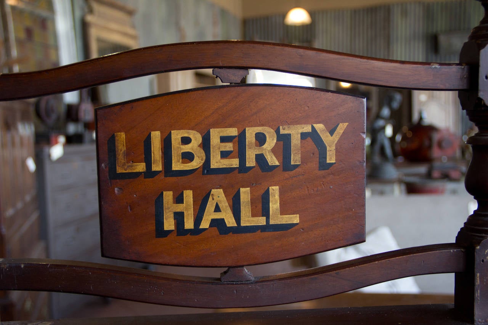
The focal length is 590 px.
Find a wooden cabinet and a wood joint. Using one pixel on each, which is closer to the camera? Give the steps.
Wooden cabinet: pixel (69, 214), depth ≈ 286.7 cm
Wood joint: pixel (231, 75), depth ≈ 84.4 cm
Comparison: 84.4 < 286.7
Answer: wood joint
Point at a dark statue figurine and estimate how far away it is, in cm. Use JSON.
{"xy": [382, 140], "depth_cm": 349.3}
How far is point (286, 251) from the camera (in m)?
0.860
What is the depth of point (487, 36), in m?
0.843
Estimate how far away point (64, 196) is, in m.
2.798
